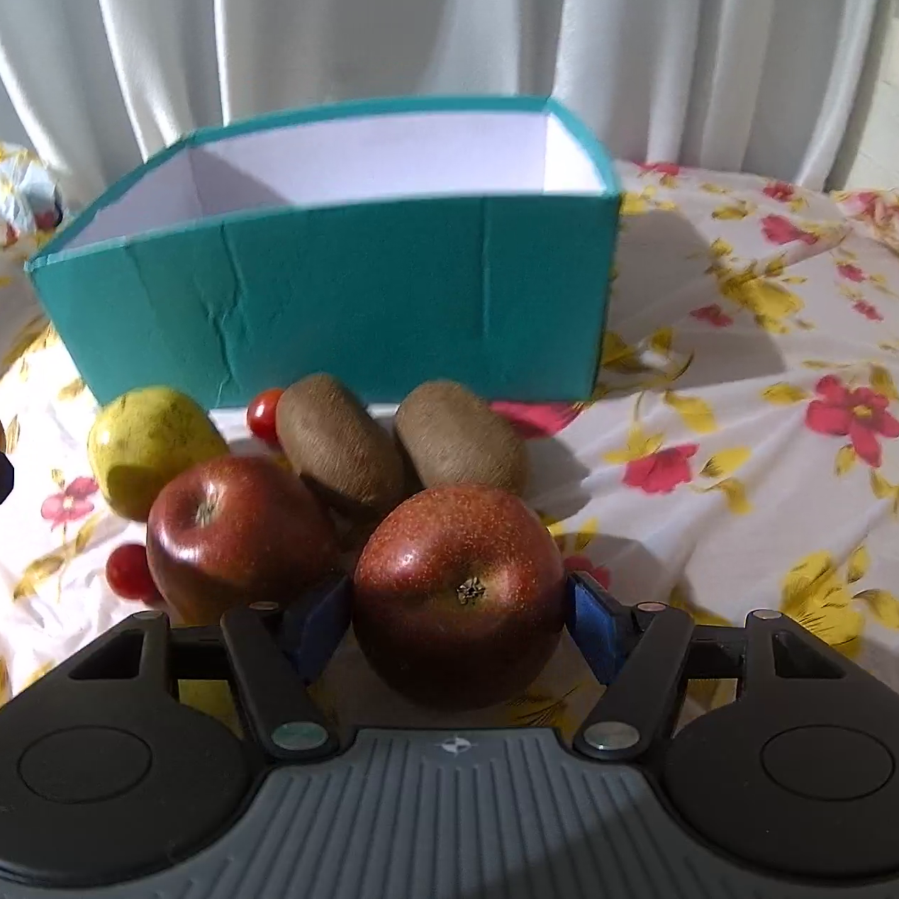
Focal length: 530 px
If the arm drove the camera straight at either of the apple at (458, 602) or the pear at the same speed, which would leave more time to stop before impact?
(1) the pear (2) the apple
(1) the pear

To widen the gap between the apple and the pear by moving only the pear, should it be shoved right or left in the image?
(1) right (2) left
(2) left

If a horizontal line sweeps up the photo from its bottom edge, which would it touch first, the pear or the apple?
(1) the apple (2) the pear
(1) the apple

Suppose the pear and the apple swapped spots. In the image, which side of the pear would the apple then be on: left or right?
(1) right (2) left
(2) left

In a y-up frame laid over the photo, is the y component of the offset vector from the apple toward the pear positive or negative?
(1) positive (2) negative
(1) positive

